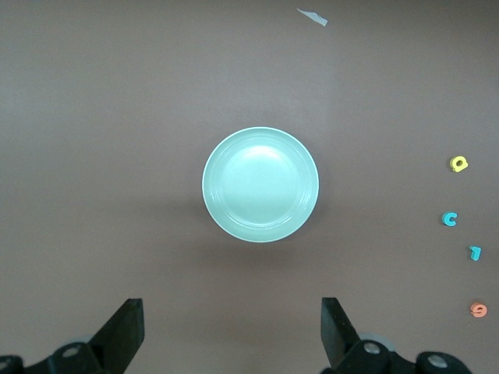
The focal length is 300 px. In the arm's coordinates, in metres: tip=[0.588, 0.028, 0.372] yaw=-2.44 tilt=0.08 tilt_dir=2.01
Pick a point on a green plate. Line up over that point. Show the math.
Green plate: at (260, 184)
Spot straight below the gripper: (250, 190)
Offset right in the image ≈ 0.018 m
Offset up in the image ≈ 0.011 m
Image right, in the arm's axes = (cos(yaw), sin(yaw)) = (cos(-2.44), sin(-2.44)) = (-0.764, -0.645)
Image up, in the arm's axes = (-sin(yaw), cos(yaw)) = (0.645, -0.764)
Move = offset right × image right + offset up × image up = 0.018 × (-0.764, -0.645) + 0.011 × (0.645, -0.764) = (-0.007, -0.020) m
New position = tip + move = (0.588, 0.028) + (-0.007, -0.020) = (0.581, 0.008) m
Distance to move = √((-0.007)² + (-0.020)²) = 0.021 m
Already lined up (within 0.02 m)? 0.021 ≥ 0.02, so no
